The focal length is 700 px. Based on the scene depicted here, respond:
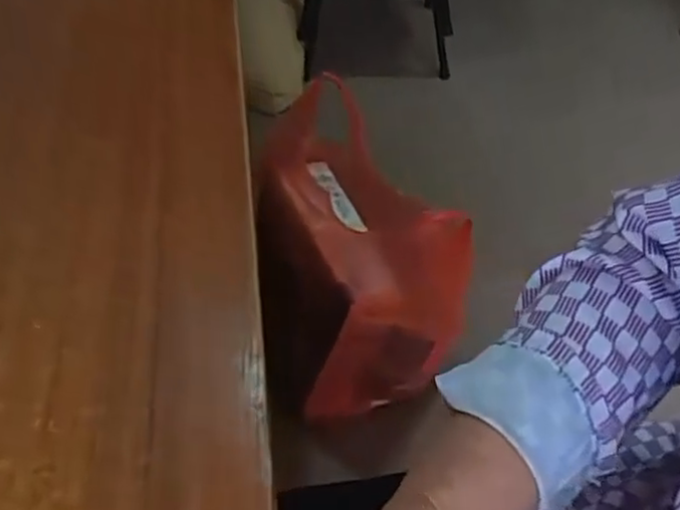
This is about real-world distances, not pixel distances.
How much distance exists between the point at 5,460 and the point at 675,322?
346 millimetres

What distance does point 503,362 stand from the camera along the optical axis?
307mm

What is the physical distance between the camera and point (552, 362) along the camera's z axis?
0.298 m

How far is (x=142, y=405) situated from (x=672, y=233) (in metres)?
0.296

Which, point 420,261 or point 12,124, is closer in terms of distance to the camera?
point 12,124

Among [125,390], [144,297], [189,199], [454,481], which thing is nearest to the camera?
[454,481]

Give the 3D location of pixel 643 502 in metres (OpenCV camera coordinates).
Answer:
(0.165, 0.135, 0.374)

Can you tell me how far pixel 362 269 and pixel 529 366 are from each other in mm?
568

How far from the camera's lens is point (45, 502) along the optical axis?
360mm

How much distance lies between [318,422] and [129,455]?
0.613 m

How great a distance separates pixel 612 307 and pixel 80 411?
290 mm

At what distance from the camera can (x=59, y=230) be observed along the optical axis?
0.493m

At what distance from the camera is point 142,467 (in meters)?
0.379

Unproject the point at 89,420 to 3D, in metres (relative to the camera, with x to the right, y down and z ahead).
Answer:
(-0.140, 0.093, 0.395)

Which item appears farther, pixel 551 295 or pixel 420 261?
pixel 420 261

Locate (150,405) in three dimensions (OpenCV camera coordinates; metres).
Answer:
(-0.109, 0.087, 0.405)

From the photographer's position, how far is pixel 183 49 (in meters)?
0.585

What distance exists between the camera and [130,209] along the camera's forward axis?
0.513 meters

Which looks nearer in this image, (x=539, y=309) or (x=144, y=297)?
(x=539, y=309)

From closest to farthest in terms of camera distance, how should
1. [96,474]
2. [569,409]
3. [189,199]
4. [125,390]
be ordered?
[569,409]
[96,474]
[125,390]
[189,199]

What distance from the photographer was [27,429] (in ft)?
1.277

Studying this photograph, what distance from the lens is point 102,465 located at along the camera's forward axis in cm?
37.6

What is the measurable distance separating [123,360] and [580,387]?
0.268m
